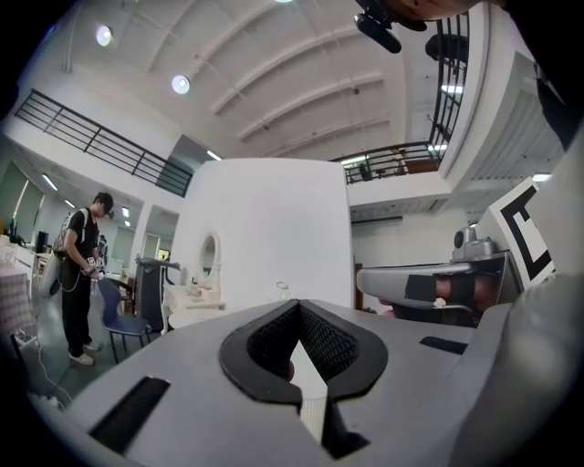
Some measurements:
**Question:** Which is nearer to us in this shot, the surface at x=238, y=222 or the surface at x=200, y=223? Tell me briefly.
**Answer:** The surface at x=238, y=222.

**Question:** The surface at x=302, y=124 or the surface at x=243, y=210, farther from camera? Answer in a sentence.
**Answer:** That's the surface at x=302, y=124.

**Question:** 2.6 m: is the surface at x=288, y=119 farther than that from the camera? Write 1 for yes and 0 for no.
**Answer:** 1

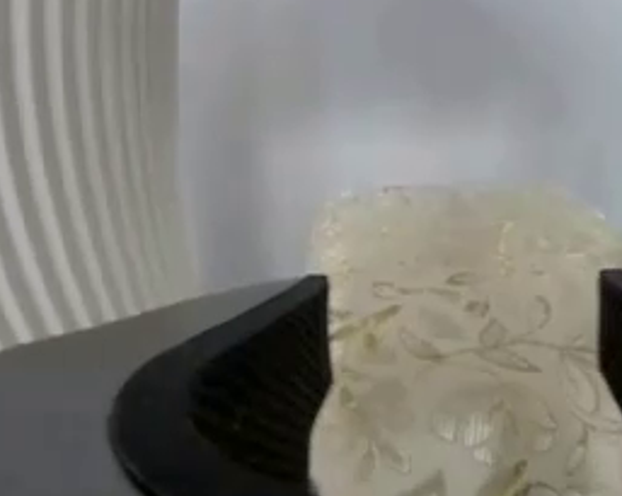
**Question:** The surface at x=613, y=151 or the surface at x=519, y=54, farther from camera? Answer in a sentence.
**Answer:** That's the surface at x=613, y=151.

**Question:** 0.84 m: is the surface at x=267, y=136 farther than that from the camera? Write 1 for yes and 0 for no.
**Answer:** 0

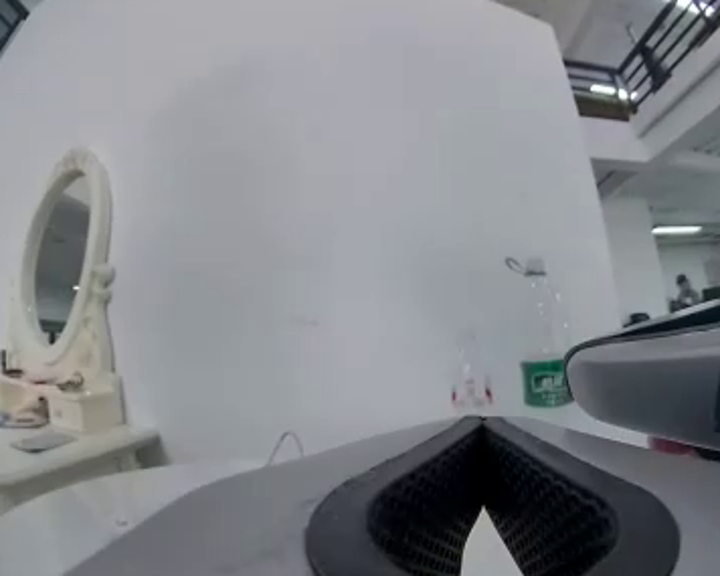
**Question:** The surface at x=710, y=110 or the surface at x=630, y=219, farther from camera? Answer in a sentence.
**Answer:** That's the surface at x=630, y=219.

**Question:** 4 m: is the surface at x=623, y=110 farther than that from the camera? Write 1 for yes and 0 for no.
**Answer:** 0

